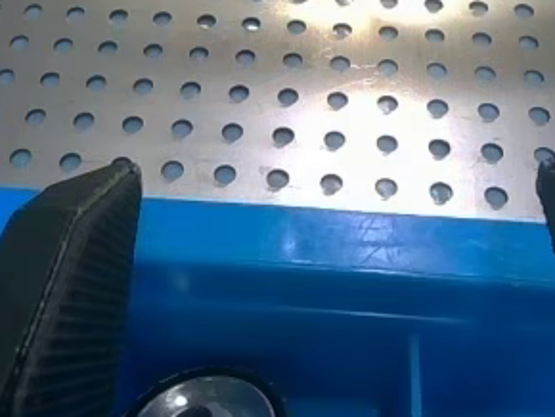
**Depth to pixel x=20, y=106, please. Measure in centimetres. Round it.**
23cm

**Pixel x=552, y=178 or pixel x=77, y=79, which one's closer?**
pixel x=552, y=178

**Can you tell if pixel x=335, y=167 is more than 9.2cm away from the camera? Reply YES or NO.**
YES

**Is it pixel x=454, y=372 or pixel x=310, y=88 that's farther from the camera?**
pixel x=310, y=88

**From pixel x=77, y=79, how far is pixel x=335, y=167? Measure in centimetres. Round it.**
9cm

